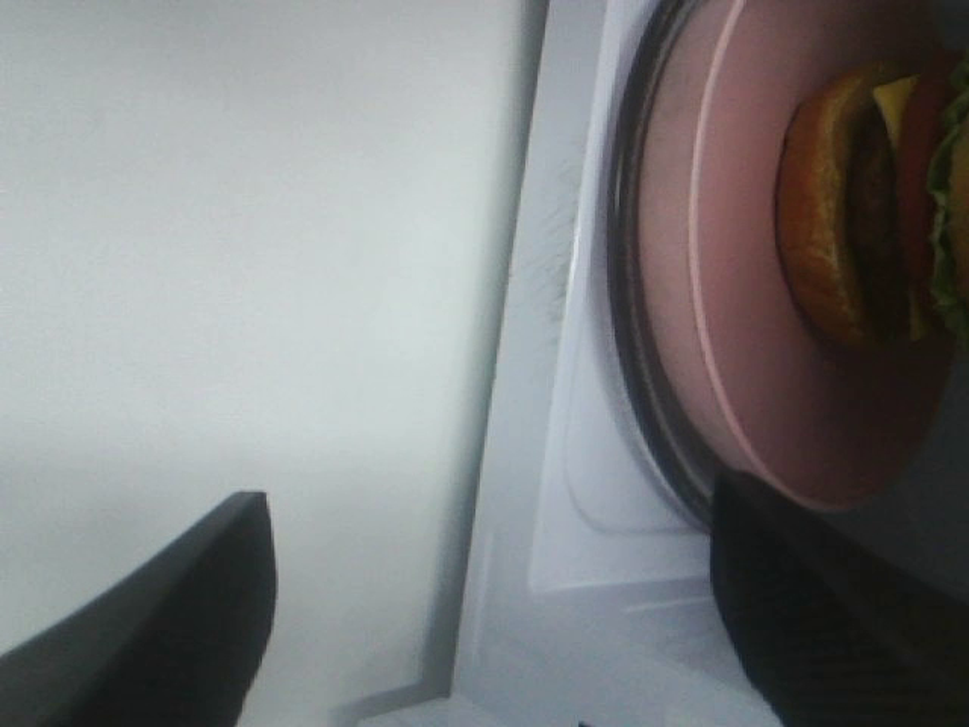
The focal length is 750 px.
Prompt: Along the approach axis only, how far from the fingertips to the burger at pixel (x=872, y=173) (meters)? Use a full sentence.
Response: Projected onto the approach axis, the distance from the fingertips to the burger at pixel (x=872, y=173) comes to 0.147m.

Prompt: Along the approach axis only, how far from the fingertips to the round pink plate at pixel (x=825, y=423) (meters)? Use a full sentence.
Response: Projected onto the approach axis, the distance from the fingertips to the round pink plate at pixel (x=825, y=423) comes to 0.146m.

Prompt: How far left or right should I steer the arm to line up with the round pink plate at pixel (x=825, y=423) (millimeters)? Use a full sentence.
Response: With respect to the gripper tips, the lateral displacement of the round pink plate at pixel (x=825, y=423) is 120mm to the right.

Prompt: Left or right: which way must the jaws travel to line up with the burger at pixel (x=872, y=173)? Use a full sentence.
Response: The burger at pixel (x=872, y=173) is positioned to the gripper's right.

